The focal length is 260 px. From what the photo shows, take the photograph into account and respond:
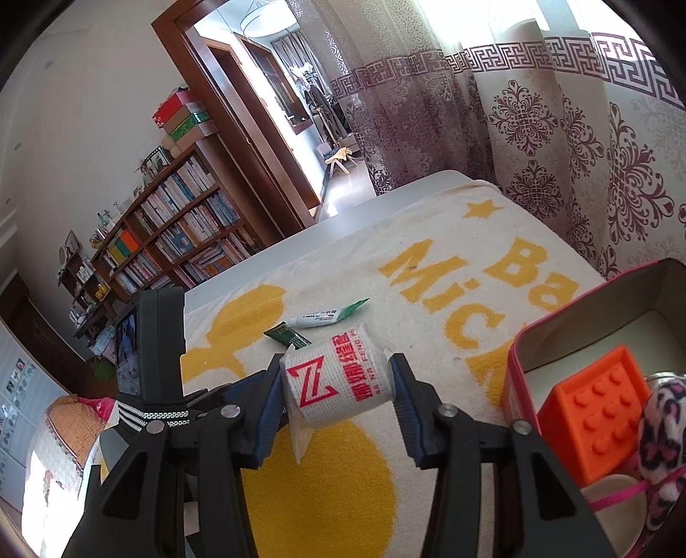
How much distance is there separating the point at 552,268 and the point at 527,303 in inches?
2.09

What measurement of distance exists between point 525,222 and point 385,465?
0.286m

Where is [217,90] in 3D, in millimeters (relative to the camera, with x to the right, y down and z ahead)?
(-658, -1101, 1004)

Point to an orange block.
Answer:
[600,408]

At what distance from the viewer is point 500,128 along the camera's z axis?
0.338 meters

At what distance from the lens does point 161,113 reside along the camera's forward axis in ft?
2.991

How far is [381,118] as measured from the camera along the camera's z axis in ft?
1.433

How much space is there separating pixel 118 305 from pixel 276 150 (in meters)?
2.116

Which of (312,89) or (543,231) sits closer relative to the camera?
(543,231)

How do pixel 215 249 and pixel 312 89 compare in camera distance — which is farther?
pixel 312 89

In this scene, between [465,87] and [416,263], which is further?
[465,87]

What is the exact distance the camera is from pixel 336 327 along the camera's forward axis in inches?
10.52

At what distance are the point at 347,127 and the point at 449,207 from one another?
13.093 ft

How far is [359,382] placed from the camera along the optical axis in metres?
0.091

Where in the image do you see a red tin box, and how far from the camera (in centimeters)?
[528,344], 11.3 centimeters

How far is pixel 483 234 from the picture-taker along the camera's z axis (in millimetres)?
263

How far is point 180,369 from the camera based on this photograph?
0.114m

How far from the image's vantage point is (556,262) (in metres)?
0.183

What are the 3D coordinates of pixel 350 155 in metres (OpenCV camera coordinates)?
(0.171, -1.935, 3.355)
